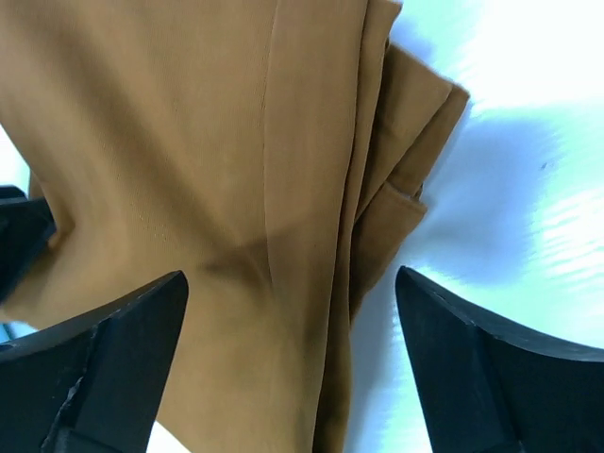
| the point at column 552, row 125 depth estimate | 0.143 meters |
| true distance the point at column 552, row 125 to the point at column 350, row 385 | 0.138 meters |
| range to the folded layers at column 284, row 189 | 0.142 meters |
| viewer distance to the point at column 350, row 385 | 0.173 meters |
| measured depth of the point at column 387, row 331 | 0.192 meters |
